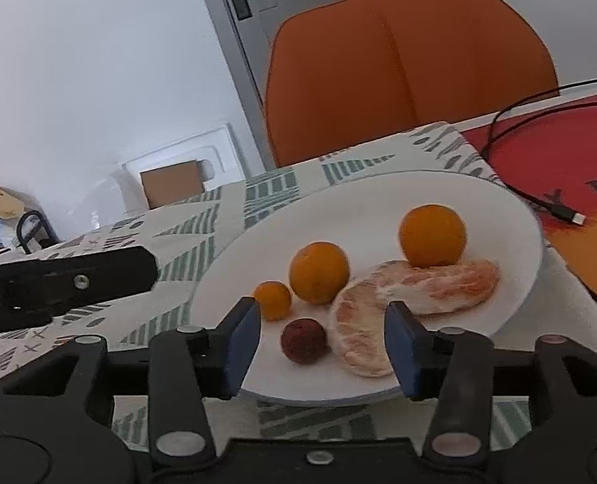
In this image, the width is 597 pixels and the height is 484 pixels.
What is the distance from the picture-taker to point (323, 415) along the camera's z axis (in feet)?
0.729

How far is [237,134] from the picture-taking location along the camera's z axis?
5.624 feet

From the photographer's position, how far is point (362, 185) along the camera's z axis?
1.112ft

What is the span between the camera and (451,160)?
1.275ft

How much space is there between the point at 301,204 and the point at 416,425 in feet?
0.624

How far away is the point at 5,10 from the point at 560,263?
78.13 inches

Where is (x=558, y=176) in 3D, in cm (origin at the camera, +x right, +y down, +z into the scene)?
(21.2, -5.0, 33.8)

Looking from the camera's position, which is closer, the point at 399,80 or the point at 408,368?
the point at 408,368

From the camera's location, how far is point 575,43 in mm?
879

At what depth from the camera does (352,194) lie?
1.114 feet

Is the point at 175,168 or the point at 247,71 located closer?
the point at 247,71

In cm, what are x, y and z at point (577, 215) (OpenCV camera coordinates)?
(18.9, -1.4, 28.0)

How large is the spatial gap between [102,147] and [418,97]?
139.1 centimetres

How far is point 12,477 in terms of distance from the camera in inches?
1.83

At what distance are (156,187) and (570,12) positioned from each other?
1.507m

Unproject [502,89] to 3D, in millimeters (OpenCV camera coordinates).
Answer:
(322, -237, 663)

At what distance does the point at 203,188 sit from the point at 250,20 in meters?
0.652

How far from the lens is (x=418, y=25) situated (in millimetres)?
699

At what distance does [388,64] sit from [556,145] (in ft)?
1.337

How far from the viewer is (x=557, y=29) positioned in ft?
3.064

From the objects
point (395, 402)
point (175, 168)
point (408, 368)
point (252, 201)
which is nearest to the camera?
point (408, 368)

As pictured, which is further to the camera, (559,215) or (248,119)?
(248,119)

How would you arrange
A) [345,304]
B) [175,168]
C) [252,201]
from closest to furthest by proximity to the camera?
[345,304] < [252,201] < [175,168]
